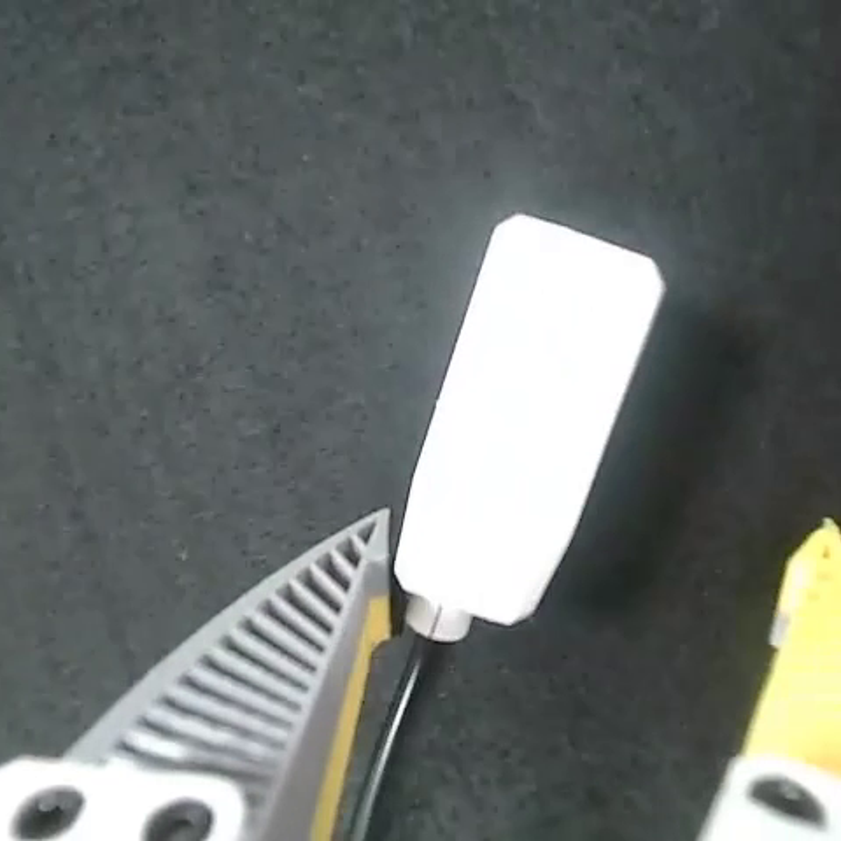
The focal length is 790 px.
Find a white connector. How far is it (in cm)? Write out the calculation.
Position in the image: (563, 307)
Edge pixels: (452, 639), (586, 235)
Size in the image = √((586 - 452)² + (639 - 235)²) = 426 px
Physical size ≈ 5.8 cm
Distance from the camera = focal length · physical size / size in the image = 790 · 5.8 / 426 = 10.8 cm
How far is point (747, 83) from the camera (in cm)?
11.2
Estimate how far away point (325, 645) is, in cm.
9.7
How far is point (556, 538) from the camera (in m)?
0.102
